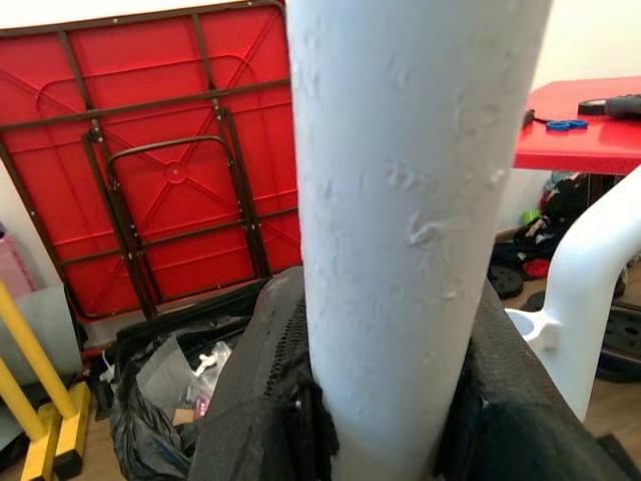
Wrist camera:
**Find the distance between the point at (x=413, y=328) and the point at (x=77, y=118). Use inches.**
around 49.5 inches

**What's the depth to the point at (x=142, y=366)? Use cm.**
around 96.2 centimeters

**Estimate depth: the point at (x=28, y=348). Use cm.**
around 103.2 centimeters

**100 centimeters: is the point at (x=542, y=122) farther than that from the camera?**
no

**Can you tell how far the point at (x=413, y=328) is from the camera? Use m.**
around 0.063 meters

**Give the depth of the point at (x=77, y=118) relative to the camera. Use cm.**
around 108.2 centimeters

